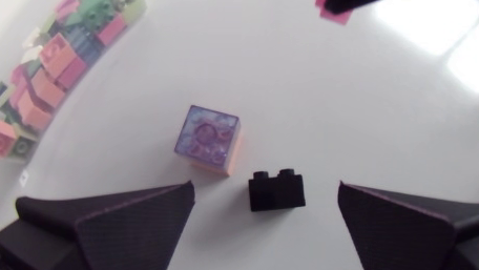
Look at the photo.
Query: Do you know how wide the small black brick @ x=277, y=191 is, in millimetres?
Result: around 19 mm
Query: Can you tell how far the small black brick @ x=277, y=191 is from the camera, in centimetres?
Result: around 13.3 cm
